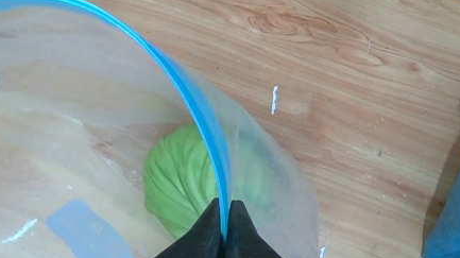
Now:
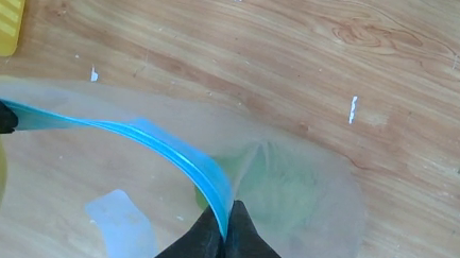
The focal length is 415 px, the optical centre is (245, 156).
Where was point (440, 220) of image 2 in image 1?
[365, 202]
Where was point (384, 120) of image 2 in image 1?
[305, 108]
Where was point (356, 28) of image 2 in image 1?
[271, 16]
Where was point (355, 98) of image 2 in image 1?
[275, 88]
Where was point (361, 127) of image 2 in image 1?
[284, 117]
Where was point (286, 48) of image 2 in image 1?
[202, 39]
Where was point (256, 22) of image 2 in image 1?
[168, 14]
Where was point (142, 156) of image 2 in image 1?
[55, 165]
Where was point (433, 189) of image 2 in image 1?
[357, 173]
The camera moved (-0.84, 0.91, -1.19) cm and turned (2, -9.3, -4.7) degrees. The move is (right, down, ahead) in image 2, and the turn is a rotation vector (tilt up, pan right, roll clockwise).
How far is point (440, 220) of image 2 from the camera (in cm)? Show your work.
Same point in image 1: (365, 202)
Lens distortion: small
With the camera's turn undone = (365, 202) rotated by (-2, 9.3, 4.7) degrees = (438, 233)
Parallax in y = 233 - 220 = 13 px
Pixels from centre = 233 - 156 = 77 px
Depth = (focal length * move down - pixels from centre * move ahead) / parallax = (415 * 0.91 - 77 * (-1.19)) / 13 = (377.65 - (-91.63)) / 13 = 469.28 / 13 = 36.1 cm
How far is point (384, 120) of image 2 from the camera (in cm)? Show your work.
Same point in image 1: (305, 108)
Lens distortion: small
With the camera's turn undone = (305, 108) rotated by (-2, 9.3, 4.7) degrees = (379, 129)
Parallax in y = 129 - 120 = 9 px, too small to triangulate
Depth: about 37.3 cm
